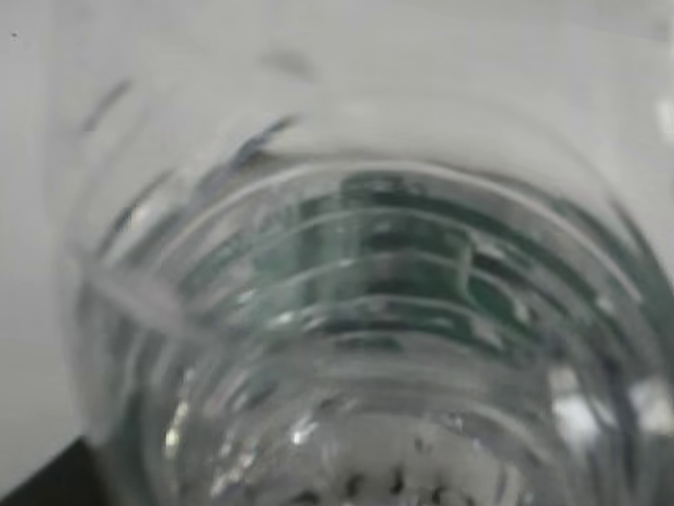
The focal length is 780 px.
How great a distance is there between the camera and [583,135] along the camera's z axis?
0.744ft

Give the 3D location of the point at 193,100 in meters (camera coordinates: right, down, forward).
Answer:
(-0.041, -0.044, 0.222)

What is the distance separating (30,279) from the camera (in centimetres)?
17.4

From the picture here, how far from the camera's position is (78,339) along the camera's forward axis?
0.164 meters

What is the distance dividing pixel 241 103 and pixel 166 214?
0.052m

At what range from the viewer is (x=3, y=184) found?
194mm

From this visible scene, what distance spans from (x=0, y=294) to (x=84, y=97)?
0.231 ft

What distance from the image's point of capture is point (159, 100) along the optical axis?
0.220 meters

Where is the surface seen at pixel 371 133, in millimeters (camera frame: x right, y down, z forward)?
(10, -34, 220)

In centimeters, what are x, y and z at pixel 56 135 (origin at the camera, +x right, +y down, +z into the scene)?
(-7.4, -3.1, 20.7)

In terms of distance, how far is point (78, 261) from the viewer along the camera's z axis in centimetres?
17.7

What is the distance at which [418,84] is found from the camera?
23.9 cm

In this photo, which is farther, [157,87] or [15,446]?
[157,87]

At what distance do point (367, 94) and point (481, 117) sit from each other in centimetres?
3.5

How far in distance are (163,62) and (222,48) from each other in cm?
2.0

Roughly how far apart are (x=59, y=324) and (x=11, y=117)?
75 millimetres

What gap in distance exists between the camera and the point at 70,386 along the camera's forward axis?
0.510 feet

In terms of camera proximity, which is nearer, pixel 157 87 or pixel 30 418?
pixel 30 418

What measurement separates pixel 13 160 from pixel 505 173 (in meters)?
0.128

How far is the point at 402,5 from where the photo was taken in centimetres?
26.9

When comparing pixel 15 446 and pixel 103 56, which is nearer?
pixel 15 446
